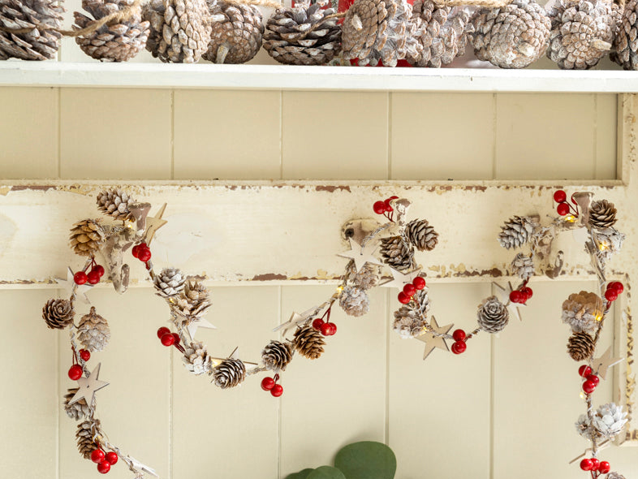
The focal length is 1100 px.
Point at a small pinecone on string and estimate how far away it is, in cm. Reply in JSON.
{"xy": [510, 32], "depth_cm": 81.8}
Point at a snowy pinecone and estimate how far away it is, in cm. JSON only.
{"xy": [93, 331], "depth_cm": 88.5}
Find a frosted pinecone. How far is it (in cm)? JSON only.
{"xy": [583, 311], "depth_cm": 94.2}
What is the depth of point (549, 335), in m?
1.00
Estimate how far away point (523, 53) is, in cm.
82.5
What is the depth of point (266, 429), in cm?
96.2
